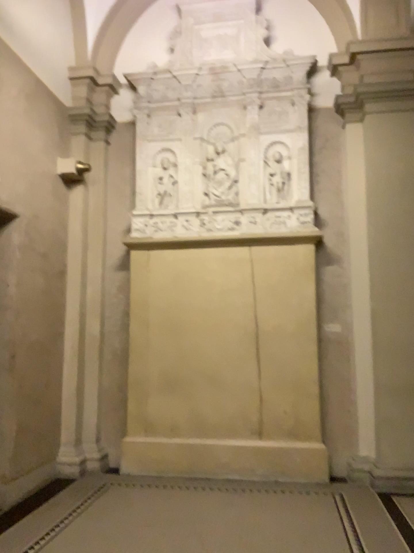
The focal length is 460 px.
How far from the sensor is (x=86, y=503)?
4223 mm

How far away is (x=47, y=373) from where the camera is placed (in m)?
4.97

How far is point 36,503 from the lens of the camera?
426 cm

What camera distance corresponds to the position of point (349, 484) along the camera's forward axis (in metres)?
4.72

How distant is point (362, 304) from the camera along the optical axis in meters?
4.98

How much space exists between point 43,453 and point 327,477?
2.99 meters

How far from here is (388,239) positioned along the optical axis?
4844mm

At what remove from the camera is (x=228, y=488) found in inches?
182

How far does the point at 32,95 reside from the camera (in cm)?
479

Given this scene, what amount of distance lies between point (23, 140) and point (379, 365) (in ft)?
14.0

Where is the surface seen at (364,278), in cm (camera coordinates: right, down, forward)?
(167, 4, 497)

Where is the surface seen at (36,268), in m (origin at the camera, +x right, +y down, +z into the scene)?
(-1.77, -0.07, 4.80)

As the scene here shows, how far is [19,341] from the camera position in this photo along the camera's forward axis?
4.45 m

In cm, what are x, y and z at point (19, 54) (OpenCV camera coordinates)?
(-183, -214, 451)
